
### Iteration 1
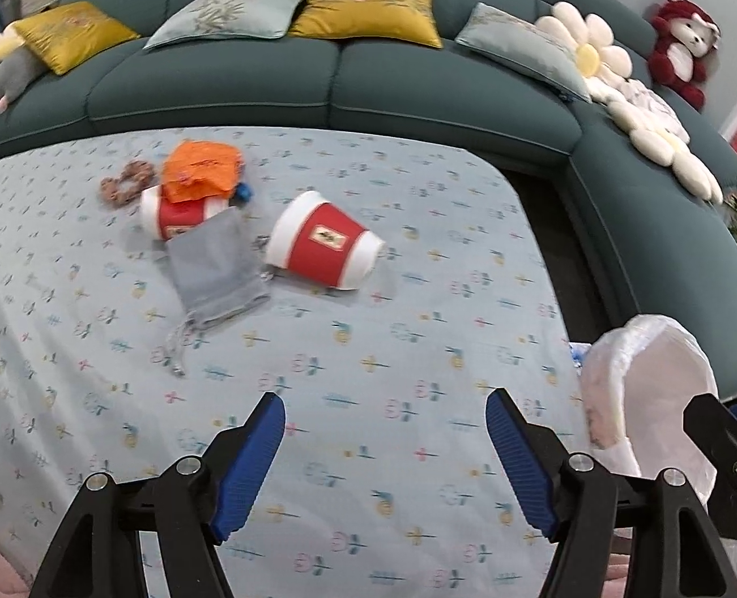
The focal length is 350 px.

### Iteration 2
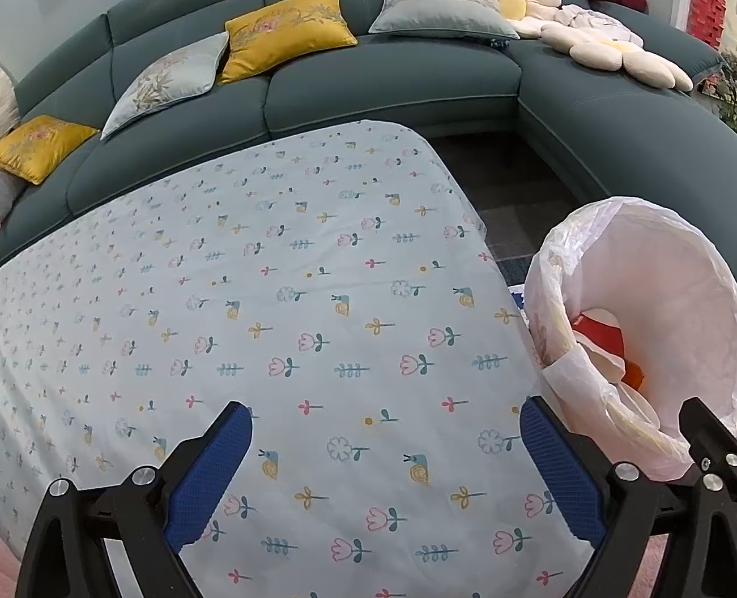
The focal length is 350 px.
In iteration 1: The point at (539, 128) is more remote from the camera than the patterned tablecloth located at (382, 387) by 51 cm.
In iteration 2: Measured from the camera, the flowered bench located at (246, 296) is 30 cm away.
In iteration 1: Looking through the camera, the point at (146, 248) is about 30 cm away.
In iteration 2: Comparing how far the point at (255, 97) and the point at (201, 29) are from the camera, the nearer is the point at (255, 97).
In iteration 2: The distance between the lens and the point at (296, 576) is 16 cm.
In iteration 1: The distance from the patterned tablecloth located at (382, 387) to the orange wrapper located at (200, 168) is 25 cm.
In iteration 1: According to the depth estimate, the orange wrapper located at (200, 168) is 28 cm from the camera.
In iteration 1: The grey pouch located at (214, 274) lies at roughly 29 cm from the camera.
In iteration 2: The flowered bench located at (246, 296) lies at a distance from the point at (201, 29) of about 133 cm.
